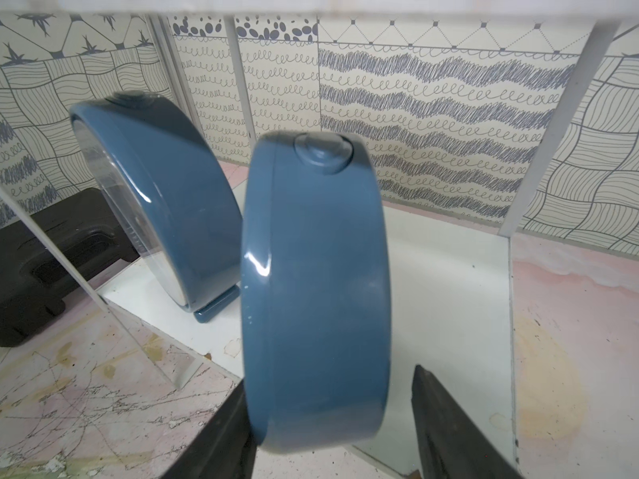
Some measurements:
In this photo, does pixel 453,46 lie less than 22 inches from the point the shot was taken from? yes
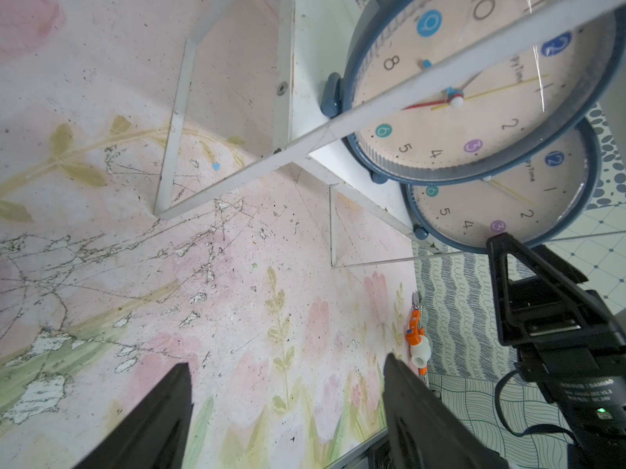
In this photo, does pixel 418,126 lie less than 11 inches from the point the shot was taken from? yes
